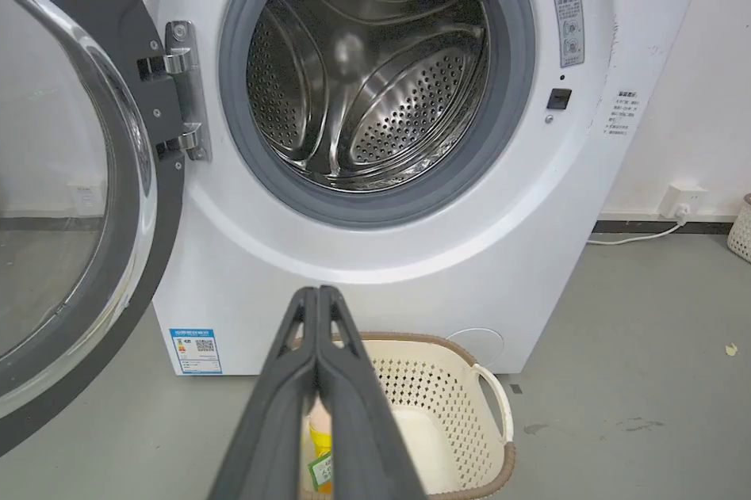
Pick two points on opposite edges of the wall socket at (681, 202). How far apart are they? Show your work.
Real size: about 10.6 cm
Endpoints: (673, 219), (691, 183)
Size in pixels = sqrt((691 - 673)^2 + (219 - 183)^2) = 40 px
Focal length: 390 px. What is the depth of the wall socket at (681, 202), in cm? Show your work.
Depth = focal length * real size / size in pixels = 390 * 10.6 / 40 = 103.3 cm
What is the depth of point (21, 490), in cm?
54.2
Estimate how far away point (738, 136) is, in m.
0.97
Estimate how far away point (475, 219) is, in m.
0.51
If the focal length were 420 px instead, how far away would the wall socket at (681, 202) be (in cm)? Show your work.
Depth = focal length * real size / size in pixels = 420 * 10.6 / 40 = 111.3 cm
